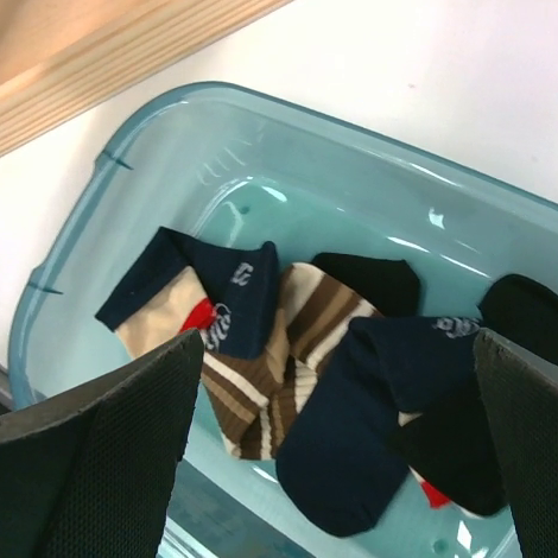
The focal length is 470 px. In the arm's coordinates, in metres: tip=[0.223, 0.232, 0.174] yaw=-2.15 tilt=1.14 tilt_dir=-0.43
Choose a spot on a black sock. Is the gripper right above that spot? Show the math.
Black sock: at (387, 284)
Going straight down, the gripper lands at: (402, 360)
Error right in the image ~ -0.013 m
Error up in the image ~ 0.051 m
Image right, in the arm's axes = (cos(yaw), sin(yaw)) = (cos(-2.15), sin(-2.15)) = (-0.547, -0.837)
Image up, in the arm's axes = (-sin(yaw), cos(yaw)) = (0.837, -0.547)
Move = error right * image right + error up * image up = -0.013 * (-0.547, -0.837) + 0.051 * (0.837, -0.547) = (0.050, -0.017) m
Target = tip + move = (0.223, 0.232) + (0.050, -0.017) = (0.273, 0.215) m
Length of the move = sqrt(0.050**2 + (-0.017)**2) = 0.053 m
Lined up (within 0.02 m)? 0.053 >= 0.02, so no
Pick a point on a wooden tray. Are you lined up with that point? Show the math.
Wooden tray: at (81, 42)
Going straight down, the gripper lands at: (402, 360)
Error right in the image ~ -0.258 m
Error up in the image ~ 0.269 m
Image right, in the arm's axes = (cos(yaw), sin(yaw)) = (cos(-2.15), sin(-2.15)) = (-0.547, -0.837)
Image up, in the arm's axes = (-sin(yaw), cos(yaw)) = (0.837, -0.547)
Move = error right * image right + error up * image up = -0.258 * (-0.547, -0.837) + 0.269 * (0.837, -0.547) = (0.366, 0.069) m
Target = tip + move = (0.223, 0.232) + (0.366, 0.069) = (0.589, 0.301) m
Length of the move = sqrt(0.366**2 + 0.069**2) = 0.372 m
Lined up (within 0.02 m)? 0.372 >= 0.02, so no
